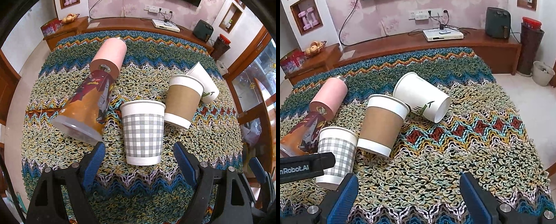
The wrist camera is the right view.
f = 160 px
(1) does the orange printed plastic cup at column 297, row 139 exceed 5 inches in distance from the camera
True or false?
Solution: true
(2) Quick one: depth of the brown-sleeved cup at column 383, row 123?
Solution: 23.1 centimeters.
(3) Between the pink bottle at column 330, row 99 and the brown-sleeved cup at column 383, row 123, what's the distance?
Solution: Approximately 16.4 centimeters.
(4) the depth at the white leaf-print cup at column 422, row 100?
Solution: 26.7 centimeters from the camera.
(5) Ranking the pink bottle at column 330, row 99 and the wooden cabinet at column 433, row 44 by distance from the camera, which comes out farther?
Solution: Looks like the wooden cabinet.
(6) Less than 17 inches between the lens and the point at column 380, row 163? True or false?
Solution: true
